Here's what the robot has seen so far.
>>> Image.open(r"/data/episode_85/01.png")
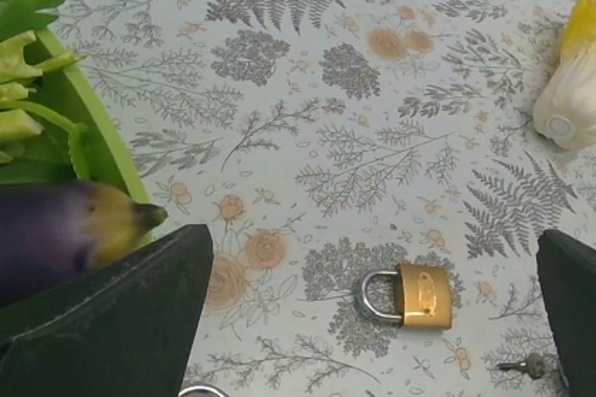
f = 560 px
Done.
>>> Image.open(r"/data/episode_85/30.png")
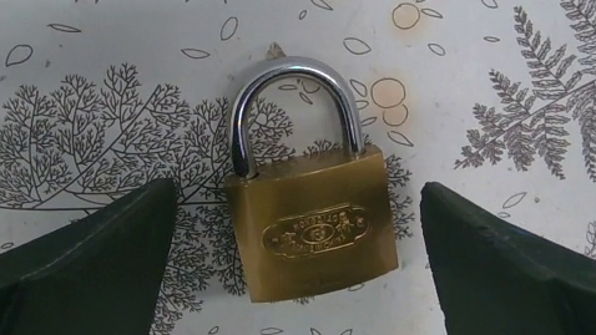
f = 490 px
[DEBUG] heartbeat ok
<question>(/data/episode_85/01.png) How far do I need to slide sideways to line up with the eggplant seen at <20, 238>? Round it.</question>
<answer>left 0.15 m</answer>
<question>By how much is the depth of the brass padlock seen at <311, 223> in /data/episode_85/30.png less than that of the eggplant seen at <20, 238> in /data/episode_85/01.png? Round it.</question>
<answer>0.10 m</answer>
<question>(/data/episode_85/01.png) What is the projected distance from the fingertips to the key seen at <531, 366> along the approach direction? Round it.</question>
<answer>0.08 m</answer>
